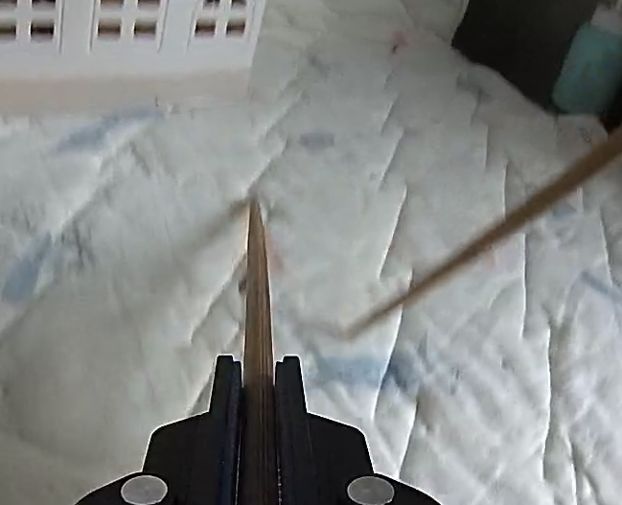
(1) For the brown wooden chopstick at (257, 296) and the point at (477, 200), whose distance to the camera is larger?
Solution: It's the point at (477, 200).
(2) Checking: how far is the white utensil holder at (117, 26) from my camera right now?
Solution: 30.9 cm from the camera.
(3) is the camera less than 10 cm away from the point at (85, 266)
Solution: no
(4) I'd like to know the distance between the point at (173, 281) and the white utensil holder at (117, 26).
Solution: Close to 16.7 cm.
